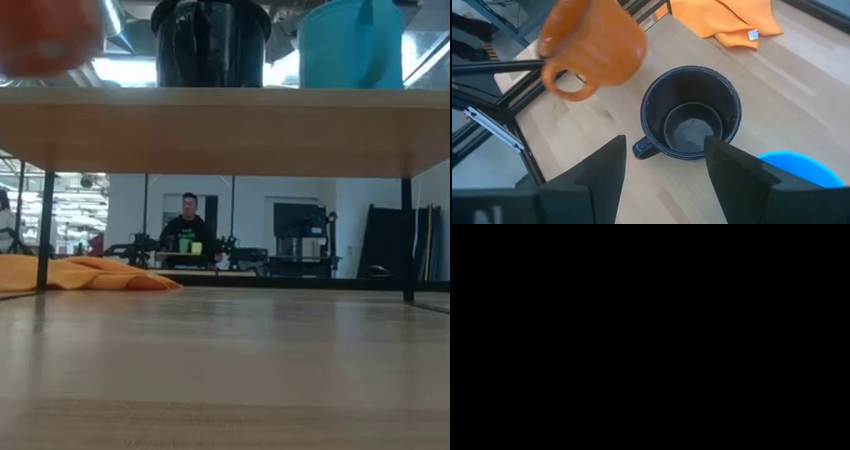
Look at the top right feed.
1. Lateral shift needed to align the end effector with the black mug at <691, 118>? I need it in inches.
right: 2in
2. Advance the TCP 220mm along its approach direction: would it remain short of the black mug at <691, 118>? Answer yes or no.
no
